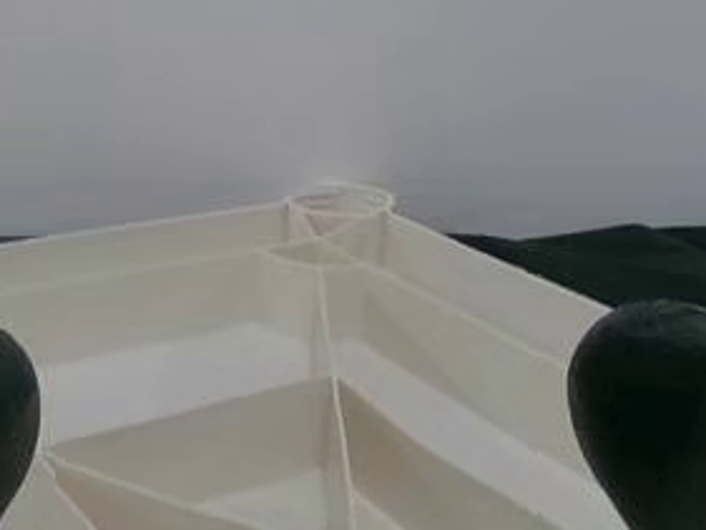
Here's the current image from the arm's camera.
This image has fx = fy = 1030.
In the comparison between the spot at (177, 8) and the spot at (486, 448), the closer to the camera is the spot at (486, 448).
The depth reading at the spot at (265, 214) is 45.5 cm.
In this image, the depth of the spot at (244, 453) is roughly 29.3 cm.
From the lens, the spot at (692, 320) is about 9.1 cm away.
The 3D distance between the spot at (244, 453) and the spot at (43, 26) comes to 24.6 cm.
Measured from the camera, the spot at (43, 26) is 44.8 cm away.
